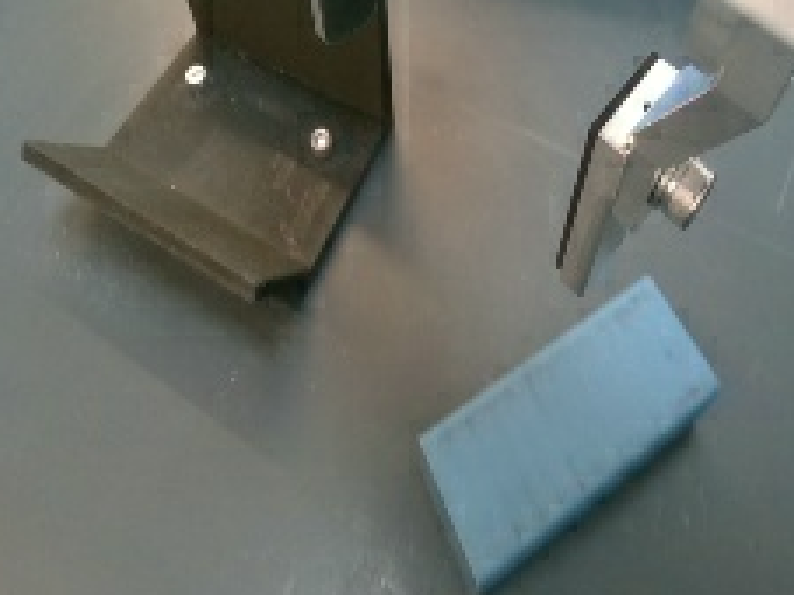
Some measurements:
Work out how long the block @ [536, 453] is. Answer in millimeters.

Approximately 100 millimeters.

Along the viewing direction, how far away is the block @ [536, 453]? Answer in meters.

That's 0.180 meters.

